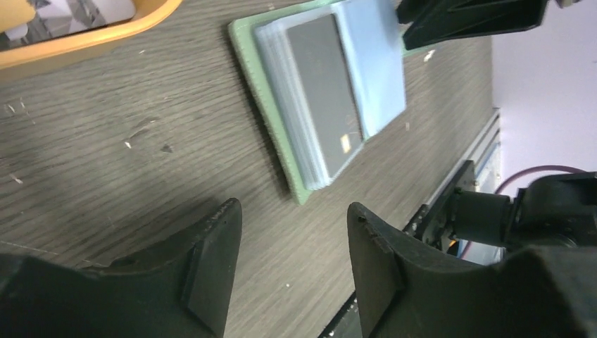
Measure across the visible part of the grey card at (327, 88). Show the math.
Real size ≈ 8.6 cm
Opposite edges: (309, 21), (348, 161)
Size in the image = √((348 - 309)² + (161 - 21)²) = 145 px
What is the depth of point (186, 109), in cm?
13.4
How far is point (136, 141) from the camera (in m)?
0.120
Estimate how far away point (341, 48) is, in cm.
18.7
